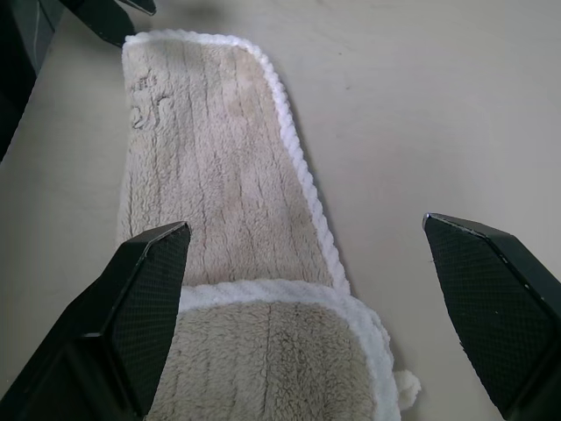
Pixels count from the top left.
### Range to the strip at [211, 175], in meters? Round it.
Roughly 0.20 m

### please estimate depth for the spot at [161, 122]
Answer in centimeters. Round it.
Roughly 22 cm

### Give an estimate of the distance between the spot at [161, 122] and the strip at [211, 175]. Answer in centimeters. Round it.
Roughly 5 cm

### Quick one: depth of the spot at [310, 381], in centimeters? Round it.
Roughly 14 cm

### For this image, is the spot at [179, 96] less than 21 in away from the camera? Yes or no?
Yes

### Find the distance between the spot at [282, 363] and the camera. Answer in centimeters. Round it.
Roughly 14 cm

